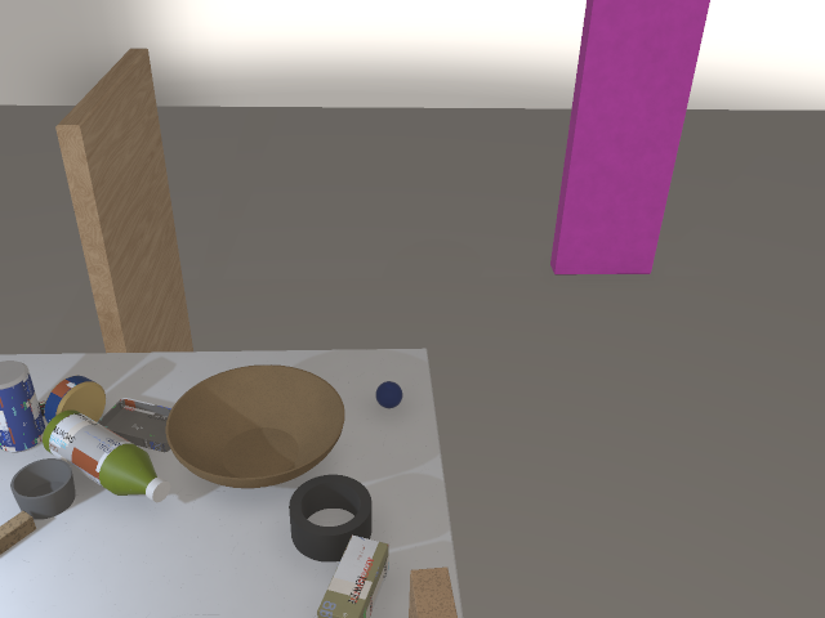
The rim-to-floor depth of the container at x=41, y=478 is 0.037 m.
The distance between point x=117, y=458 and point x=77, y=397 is 0.156 m.
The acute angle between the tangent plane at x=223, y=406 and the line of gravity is 49°.
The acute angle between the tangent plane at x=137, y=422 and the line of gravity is 90°.
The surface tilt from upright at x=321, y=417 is 48°.
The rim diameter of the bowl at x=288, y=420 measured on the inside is 0.242 m.
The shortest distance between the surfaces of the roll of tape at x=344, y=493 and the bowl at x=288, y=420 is 0.012 m.
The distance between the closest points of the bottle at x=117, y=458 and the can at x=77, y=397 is 0.008 m.
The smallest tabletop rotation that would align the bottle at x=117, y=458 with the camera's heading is 57°.
